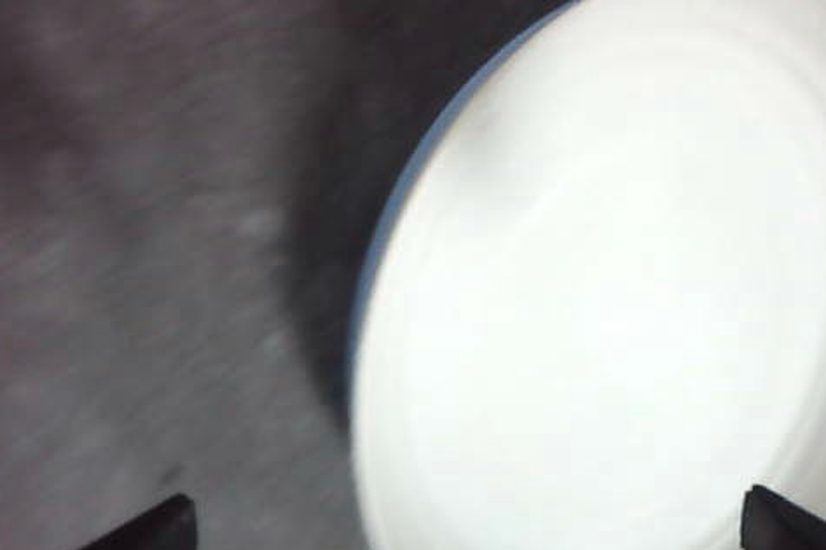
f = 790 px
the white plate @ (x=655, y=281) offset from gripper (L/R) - 5.3 cm to the right
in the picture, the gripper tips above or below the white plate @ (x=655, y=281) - below
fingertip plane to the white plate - 11.9 cm
